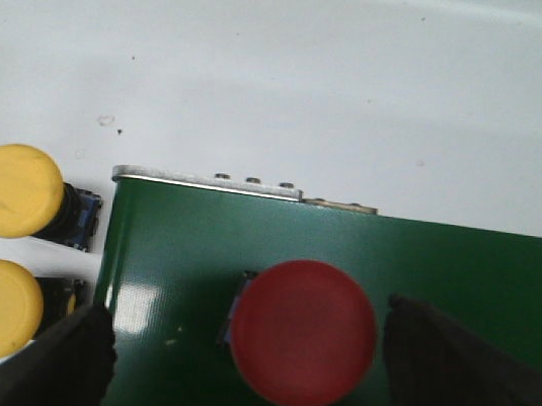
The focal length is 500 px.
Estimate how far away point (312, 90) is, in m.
0.29
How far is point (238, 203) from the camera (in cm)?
20.6
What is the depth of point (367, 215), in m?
0.21
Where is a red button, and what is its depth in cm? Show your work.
Pixel: (304, 319)
Edges: (231, 334), (375, 334)
Size in pixels = 375 - 231 = 144 px
Physical size ≈ 3.7 cm
Distance from the camera = focal length · physical size / size in pixels = 500 · 3.7 / 144 = 12.8 cm
